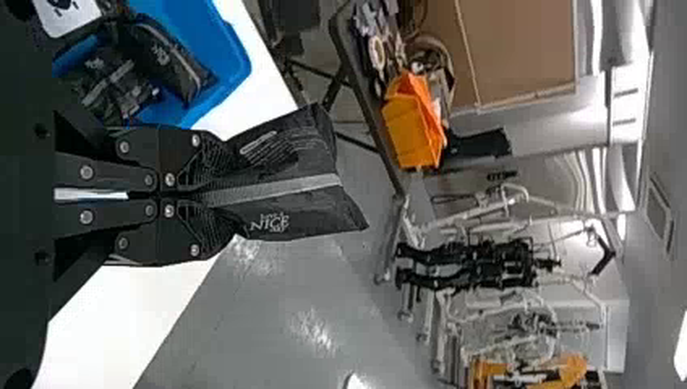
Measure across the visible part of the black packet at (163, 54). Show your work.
Actual span ≈ 5.6 cm
Edge pixels: (146, 73), (177, 40)
Span in the image = √((177 - 146)² + (73 - 40)²) = 45 px
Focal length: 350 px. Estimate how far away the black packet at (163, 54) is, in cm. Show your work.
Depth = focal length · actual span / span in the image = 350 · 5.6 / 45 = 43.6 cm
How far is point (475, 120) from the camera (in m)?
4.989
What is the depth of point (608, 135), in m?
4.207
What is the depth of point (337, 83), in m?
1.539
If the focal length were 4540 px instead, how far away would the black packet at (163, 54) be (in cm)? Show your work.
Depth = focal length · actual span / span in the image = 4540 · 5.6 / 45 = 565.0 cm
